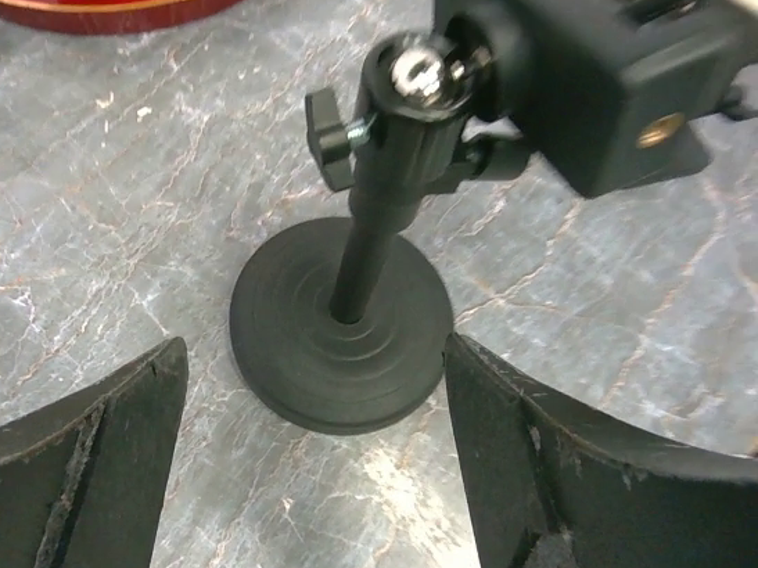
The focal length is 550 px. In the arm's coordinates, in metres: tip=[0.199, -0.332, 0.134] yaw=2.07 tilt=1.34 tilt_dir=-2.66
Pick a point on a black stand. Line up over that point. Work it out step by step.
Black stand: pixel (340, 329)
Where the gripper would land: (295, 434)
Gap right in the picture ≈ 0.019 m
Gap up in the picture ≈ 0.045 m
Picture right, in the arm's axes = (cos(yaw), sin(yaw)) = (cos(2.07), sin(2.07)) = (-0.479, 0.878)
Picture up, in the arm's axes = (-sin(yaw), cos(yaw)) = (-0.878, -0.479)
Move = gap right × picture right + gap up × picture up = 0.019 × (-0.479, 0.878) + 0.045 × (-0.878, -0.479) = (-0.049, -0.005) m
New position = tip + move = (0.199, -0.332) + (-0.049, -0.005) = (0.150, -0.337) m
Length of the move = √((-0.049)² + (-0.005)²) = 0.049 m
Lined up before the move (within 0.02 m)? 0.049 ≥ 0.02, so no
